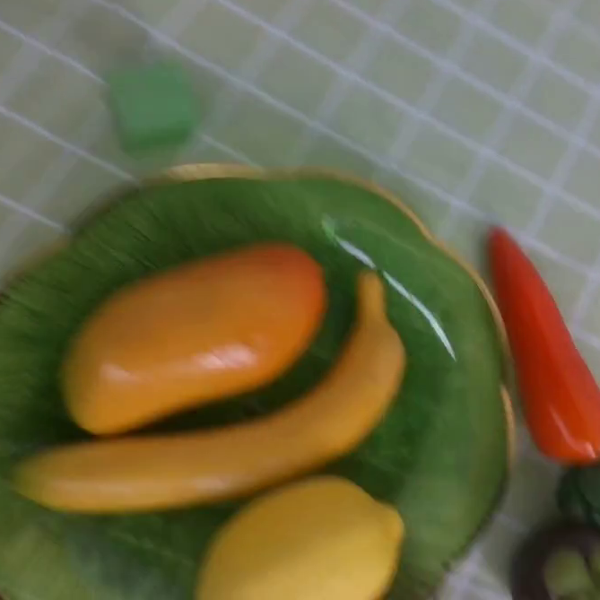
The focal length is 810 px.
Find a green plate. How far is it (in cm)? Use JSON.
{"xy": [429, 462], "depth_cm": 37.2}
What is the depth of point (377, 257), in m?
0.40
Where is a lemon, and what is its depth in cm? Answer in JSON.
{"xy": [305, 547], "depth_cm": 31.5}
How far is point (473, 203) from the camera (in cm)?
44.2
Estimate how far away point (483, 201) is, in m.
0.45
